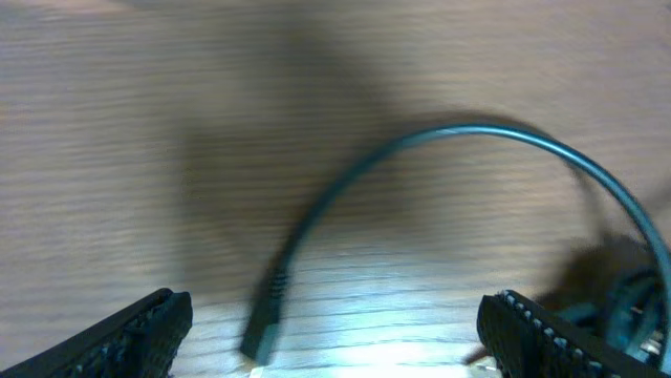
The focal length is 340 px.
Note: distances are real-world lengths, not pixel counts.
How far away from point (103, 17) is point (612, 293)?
0.247m

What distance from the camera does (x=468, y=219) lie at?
15.7 centimetres

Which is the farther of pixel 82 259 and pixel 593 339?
pixel 82 259

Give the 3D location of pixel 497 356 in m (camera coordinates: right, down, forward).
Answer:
(0.043, 0.045, 0.091)

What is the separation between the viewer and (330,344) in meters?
0.150

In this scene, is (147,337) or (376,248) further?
(376,248)

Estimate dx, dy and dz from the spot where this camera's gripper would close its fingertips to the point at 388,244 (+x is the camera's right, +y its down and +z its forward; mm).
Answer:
(24, -9, 59)

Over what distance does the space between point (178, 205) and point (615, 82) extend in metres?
0.215

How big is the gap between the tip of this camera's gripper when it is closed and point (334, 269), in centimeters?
5.7

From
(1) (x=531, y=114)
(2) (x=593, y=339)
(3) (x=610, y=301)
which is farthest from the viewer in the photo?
(1) (x=531, y=114)

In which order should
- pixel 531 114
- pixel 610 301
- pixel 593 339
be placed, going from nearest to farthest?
pixel 593 339 < pixel 610 301 < pixel 531 114

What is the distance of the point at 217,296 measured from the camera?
14.8 centimetres

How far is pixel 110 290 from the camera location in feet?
0.477

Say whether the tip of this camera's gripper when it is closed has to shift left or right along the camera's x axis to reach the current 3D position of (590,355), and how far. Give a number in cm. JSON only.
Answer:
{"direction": "right", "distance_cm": 4.7}

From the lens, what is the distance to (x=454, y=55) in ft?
0.524

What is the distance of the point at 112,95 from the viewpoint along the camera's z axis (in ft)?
0.487

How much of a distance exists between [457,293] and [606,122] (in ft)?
0.363

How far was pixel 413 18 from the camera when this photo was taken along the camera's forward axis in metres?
0.159

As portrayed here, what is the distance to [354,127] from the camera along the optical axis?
155 mm

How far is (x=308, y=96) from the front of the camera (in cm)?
15.4

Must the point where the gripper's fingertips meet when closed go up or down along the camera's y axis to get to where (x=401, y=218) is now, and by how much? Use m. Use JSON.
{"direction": "up", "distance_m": 0.020}

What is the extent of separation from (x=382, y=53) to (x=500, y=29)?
0.059 m

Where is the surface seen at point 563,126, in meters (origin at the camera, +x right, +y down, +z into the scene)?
(0.108, -0.030, 0.162)

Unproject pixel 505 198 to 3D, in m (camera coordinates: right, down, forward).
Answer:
(0.078, 0.004, 0.159)

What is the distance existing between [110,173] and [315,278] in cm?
10.0

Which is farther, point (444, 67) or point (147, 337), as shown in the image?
point (444, 67)

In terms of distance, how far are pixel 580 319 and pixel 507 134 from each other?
0.275 ft
